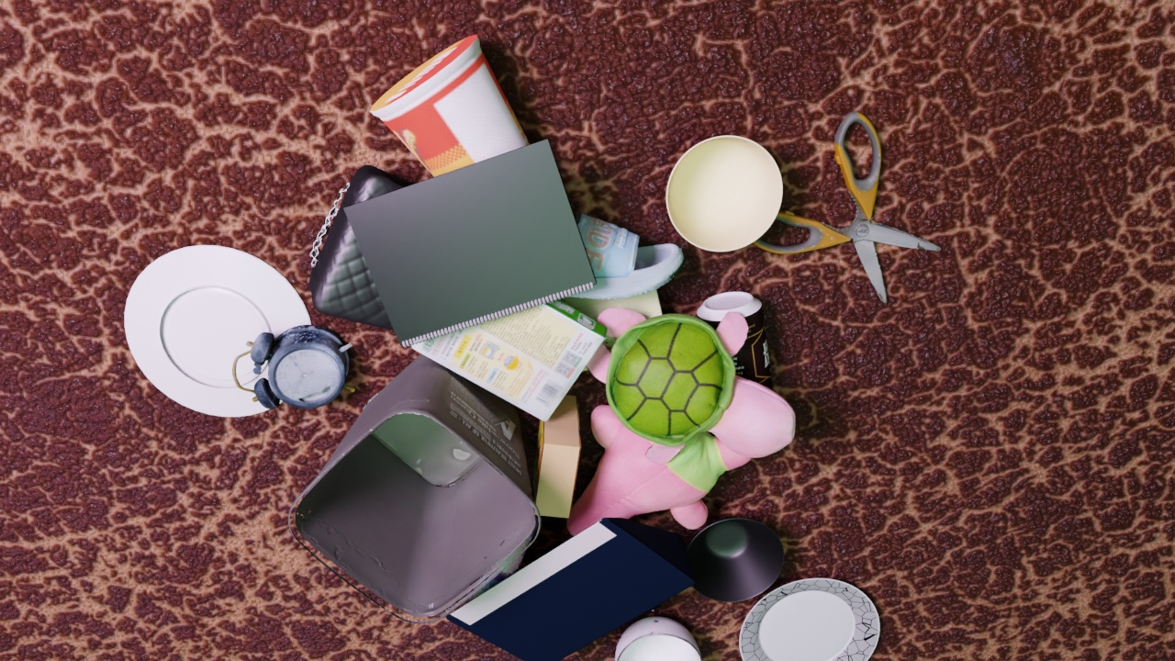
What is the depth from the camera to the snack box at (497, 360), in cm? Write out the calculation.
Edges: (413, 345), (548, 419)
Real size across the view ≈ 16.1 cm
Size in the image = √((548 - 413)² + (419 - 345)²) = 154 px
Focal length ≈ 840 px
Distance = focal length · real size / size in the image = 840 · 16.1 / 154 = 87.8 cm
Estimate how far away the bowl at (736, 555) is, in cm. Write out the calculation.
Edges: (688, 560), (784, 560)
Real size across the view ≈ 12.0 cm
Size in the image = 784 - 688 = 96 px
Distance = focal length · real size / size in the image = 840 · 12.0 / 96 = 105.0 cm
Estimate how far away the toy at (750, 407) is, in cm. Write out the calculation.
Edges: (592, 414), (794, 414)
Real size across the view ≈ 21.4 cm
Size in the image = 794 - 592 = 202 px
Distance = focal length · real size / size in the image = 840 · 21.4 / 202 = 89.0 cm
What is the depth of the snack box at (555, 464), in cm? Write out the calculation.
Edges: (568, 395), (561, 519)
Real size across the view ≈ 14.1 cm
Size in the image = √((568 - 561)² + (519 - 395)²) = 124 px
Distance = focal length · real size / size in the image = 840 · 14.1 / 124 = 95.5 cm
